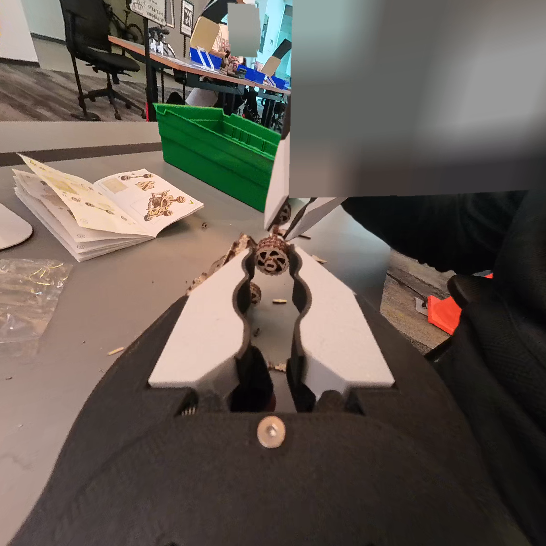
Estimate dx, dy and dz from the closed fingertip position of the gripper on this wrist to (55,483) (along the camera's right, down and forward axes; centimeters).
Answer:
(-4.3, 5.7, -10.6)

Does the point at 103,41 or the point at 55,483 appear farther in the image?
the point at 103,41

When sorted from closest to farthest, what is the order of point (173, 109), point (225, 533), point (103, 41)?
1. point (225, 533)
2. point (173, 109)
3. point (103, 41)

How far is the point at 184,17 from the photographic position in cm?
272.0

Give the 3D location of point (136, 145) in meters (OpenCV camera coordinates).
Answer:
(-0.311, -0.292, 0.524)

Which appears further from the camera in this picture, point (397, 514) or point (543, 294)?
point (543, 294)

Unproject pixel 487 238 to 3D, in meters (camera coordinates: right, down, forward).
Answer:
(0.261, -0.042, 0.278)

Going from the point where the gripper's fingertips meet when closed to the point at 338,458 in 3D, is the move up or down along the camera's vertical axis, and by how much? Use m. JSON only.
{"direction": "down", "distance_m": 0.052}

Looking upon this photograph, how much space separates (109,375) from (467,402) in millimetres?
242

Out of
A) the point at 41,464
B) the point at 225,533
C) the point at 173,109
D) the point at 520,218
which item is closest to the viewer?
the point at 225,533

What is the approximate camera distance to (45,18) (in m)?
3.336

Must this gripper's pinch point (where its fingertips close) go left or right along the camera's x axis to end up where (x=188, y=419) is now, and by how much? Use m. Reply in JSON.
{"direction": "left", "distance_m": 0.019}

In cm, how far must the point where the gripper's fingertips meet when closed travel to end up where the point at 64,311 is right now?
20.4

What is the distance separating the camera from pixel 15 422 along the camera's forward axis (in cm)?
14.8

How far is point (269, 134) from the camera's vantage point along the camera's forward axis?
0.563 metres

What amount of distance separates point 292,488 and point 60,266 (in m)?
0.295

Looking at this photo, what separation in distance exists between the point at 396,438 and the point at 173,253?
303 millimetres

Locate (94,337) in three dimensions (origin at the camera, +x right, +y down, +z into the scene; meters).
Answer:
(-0.155, 0.056, 0.199)

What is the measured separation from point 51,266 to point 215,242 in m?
0.181

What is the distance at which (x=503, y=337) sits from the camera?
0.590ft

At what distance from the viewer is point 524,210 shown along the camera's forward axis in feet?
0.701

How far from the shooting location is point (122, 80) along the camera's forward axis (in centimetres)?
402.4

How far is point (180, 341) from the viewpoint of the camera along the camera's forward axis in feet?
0.243

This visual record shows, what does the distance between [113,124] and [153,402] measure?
75.4 cm

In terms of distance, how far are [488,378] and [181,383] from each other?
22.7cm

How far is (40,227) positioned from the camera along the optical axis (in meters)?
0.271

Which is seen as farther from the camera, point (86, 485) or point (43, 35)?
point (43, 35)
